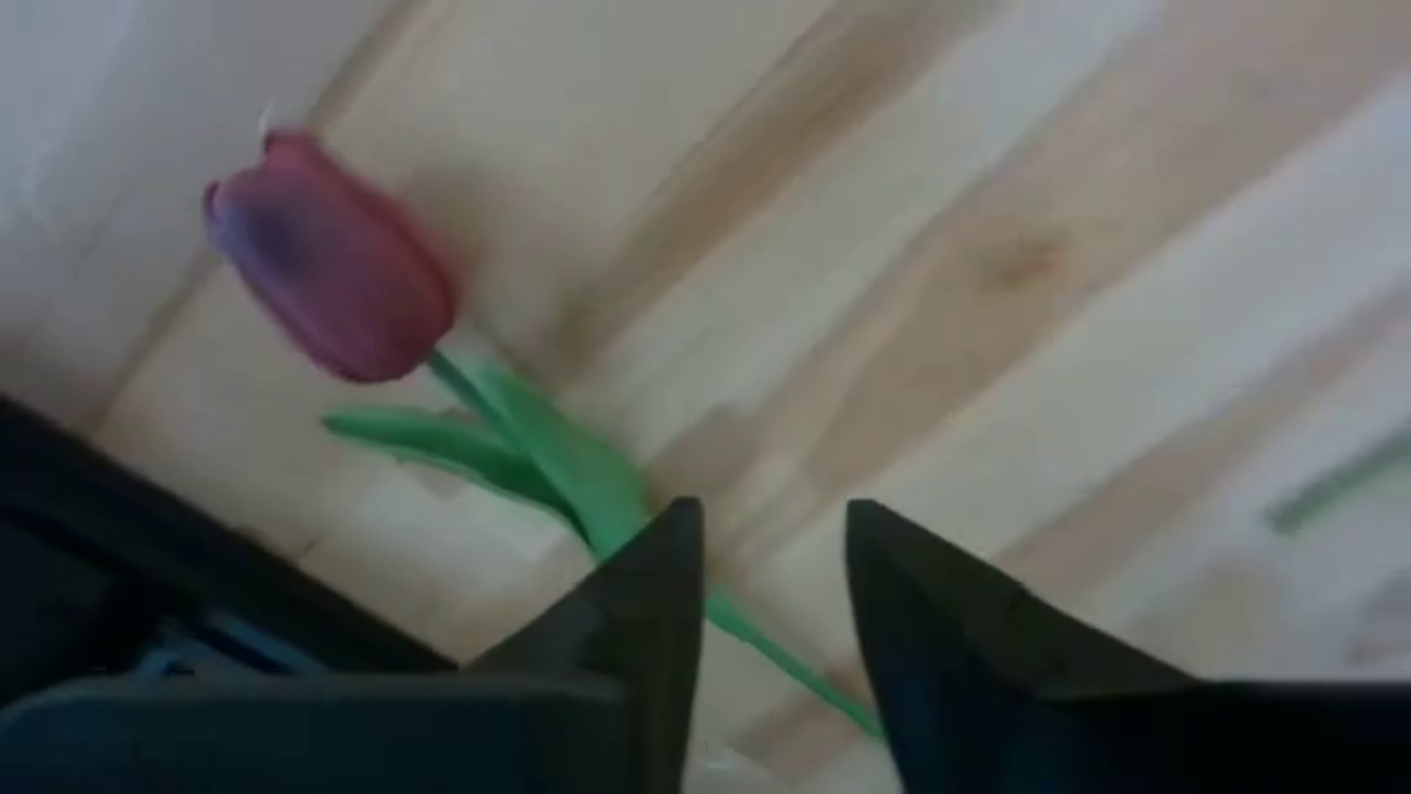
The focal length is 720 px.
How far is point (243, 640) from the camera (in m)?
0.164
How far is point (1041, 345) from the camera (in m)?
0.162
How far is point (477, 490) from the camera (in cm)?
17.2
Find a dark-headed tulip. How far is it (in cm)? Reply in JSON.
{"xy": [345, 272], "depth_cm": 12.1}
